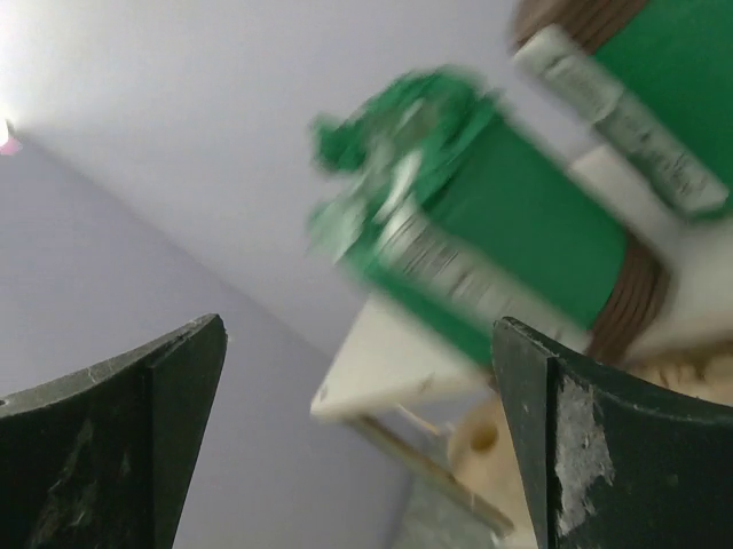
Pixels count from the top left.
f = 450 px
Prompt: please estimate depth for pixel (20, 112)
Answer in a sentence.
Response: Pixel (20, 112) appears at a camera distance of 0.644 metres.

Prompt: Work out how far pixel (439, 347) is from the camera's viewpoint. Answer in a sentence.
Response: From the viewpoint of this photo, pixel (439, 347) is 0.336 metres away.

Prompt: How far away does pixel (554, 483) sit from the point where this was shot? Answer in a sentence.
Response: Pixel (554, 483) lies at roughly 0.100 metres from the camera.

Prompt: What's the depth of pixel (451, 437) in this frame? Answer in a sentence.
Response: Pixel (451, 437) sits 0.540 metres from the camera.

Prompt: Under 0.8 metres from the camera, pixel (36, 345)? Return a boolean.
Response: true

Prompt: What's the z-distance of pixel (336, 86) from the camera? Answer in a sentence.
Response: The distance between the lens and pixel (336, 86) is 0.443 metres.

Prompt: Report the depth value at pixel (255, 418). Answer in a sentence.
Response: Relative to the camera, pixel (255, 418) sits at a depth of 0.744 metres.

